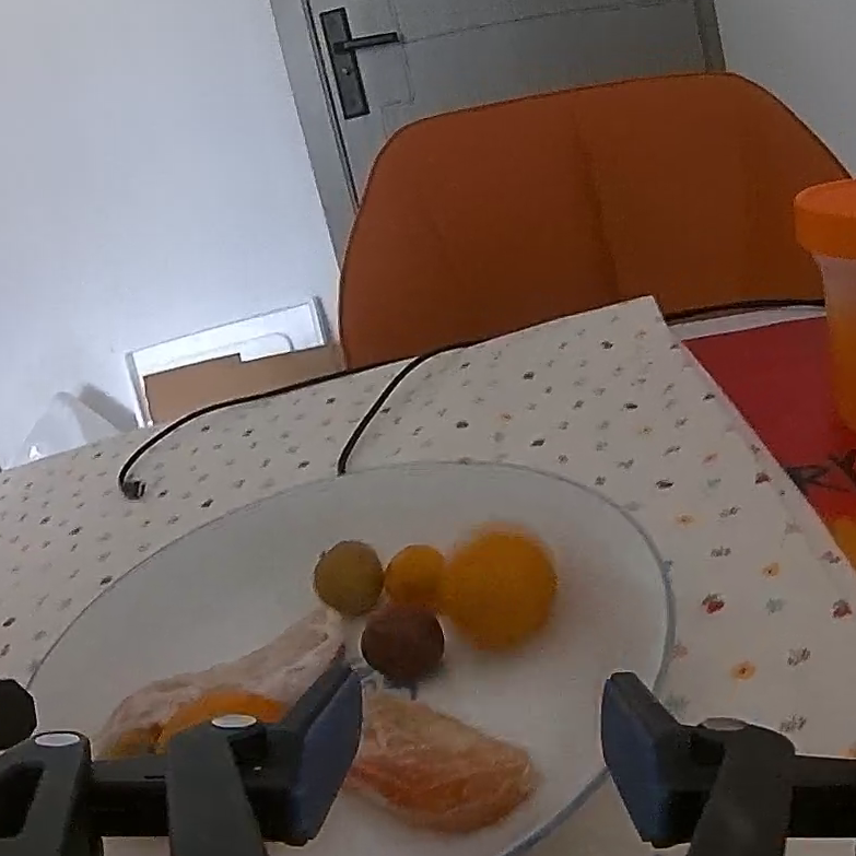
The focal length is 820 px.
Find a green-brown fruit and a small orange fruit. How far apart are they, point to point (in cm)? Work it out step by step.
Green-brown fruit: at (348, 576), depth: about 28.5 cm
Small orange fruit: at (413, 574), depth: about 27.4 cm
Difference in the image plane: about 2.4 cm
Depth difference = 28.5 - 27.4 = 1.1 cm
Straight-line distance = sqrt(difference in the image plane^2 + depth difference^2) = sqrt(2.4^2 + 1.1^2) = 2.6 cm
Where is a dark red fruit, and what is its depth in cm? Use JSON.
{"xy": [402, 642], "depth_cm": 24.7}
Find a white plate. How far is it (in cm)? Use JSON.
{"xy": [192, 590], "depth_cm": 29.5}
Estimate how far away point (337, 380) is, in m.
0.542
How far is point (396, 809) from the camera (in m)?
0.200
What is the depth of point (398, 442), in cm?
43.1
